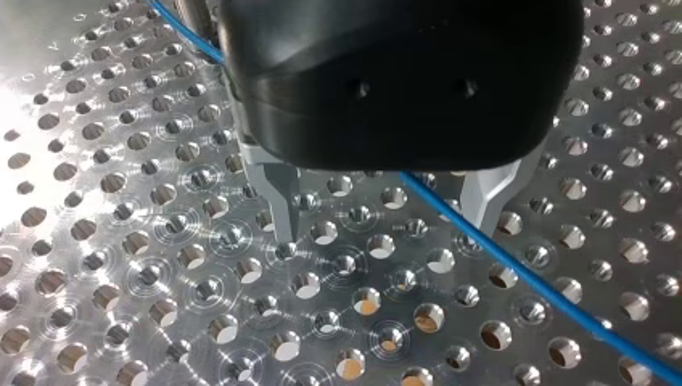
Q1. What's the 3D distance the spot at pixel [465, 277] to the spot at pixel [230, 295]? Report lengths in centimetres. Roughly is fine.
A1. About 8 centimetres apart.

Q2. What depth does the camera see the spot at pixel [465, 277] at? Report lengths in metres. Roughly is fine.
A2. Somewhere near 0.16 metres.

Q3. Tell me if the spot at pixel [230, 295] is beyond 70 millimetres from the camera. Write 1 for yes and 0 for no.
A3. 1

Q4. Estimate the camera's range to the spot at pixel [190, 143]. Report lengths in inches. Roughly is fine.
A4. Around 7 inches.

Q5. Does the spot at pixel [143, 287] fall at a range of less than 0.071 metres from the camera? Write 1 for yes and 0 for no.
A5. 0

